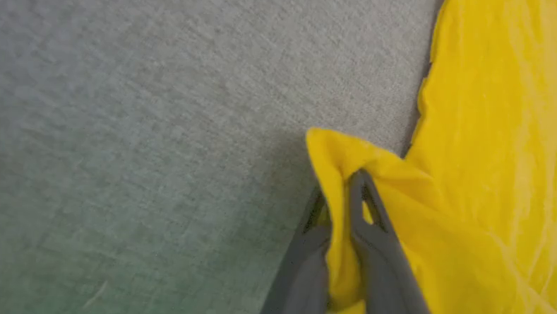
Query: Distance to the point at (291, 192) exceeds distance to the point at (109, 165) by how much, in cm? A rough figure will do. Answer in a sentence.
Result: Relative to the point at (109, 165), the point at (291, 192) is further back by 2 cm.
